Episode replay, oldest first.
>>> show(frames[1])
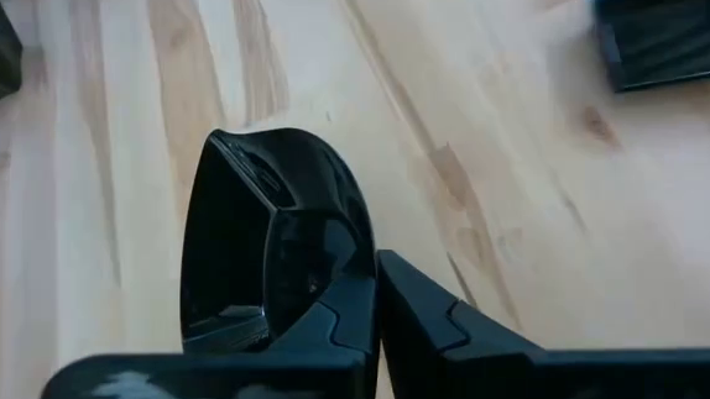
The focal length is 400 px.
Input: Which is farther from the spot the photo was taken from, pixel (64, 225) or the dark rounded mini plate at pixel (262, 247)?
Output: That's pixel (64, 225).
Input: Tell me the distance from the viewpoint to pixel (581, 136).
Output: About 183 mm.
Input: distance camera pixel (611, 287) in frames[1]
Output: The depth is 160 mm.
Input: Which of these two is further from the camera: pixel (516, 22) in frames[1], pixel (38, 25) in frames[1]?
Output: Pixel (38, 25) in frames[1] is more distant.
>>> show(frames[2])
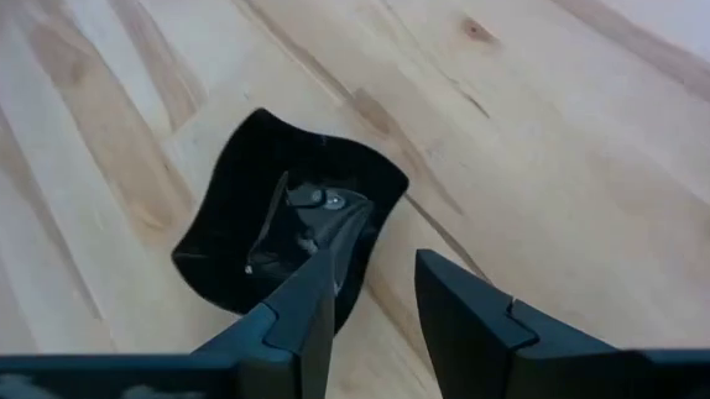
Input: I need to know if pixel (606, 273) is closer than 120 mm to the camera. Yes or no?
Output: No
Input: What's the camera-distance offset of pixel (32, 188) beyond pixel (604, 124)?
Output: By about 84 mm.
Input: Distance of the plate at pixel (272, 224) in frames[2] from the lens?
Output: Estimated at 194 mm.
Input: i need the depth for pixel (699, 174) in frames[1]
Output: That's 165 mm.
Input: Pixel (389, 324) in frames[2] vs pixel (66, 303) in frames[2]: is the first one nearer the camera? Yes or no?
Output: Yes
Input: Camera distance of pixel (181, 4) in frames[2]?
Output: It's roughly 268 mm from the lens.
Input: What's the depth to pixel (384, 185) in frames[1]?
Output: About 202 mm from the camera.
